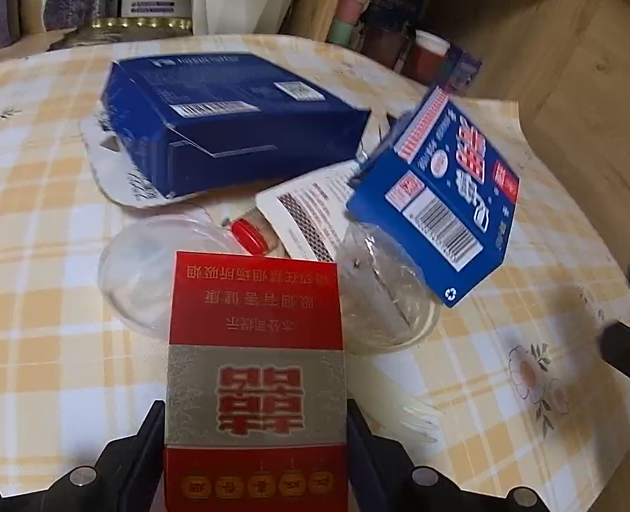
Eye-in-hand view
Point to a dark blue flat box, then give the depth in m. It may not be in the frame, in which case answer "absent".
<220, 122>, 0.149 meters

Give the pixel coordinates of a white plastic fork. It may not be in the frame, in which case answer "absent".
<408, 416>

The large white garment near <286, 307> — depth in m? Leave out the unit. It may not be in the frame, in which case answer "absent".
absent

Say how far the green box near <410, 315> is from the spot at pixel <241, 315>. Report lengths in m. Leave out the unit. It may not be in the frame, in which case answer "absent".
absent

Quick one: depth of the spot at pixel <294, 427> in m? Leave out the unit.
0.096

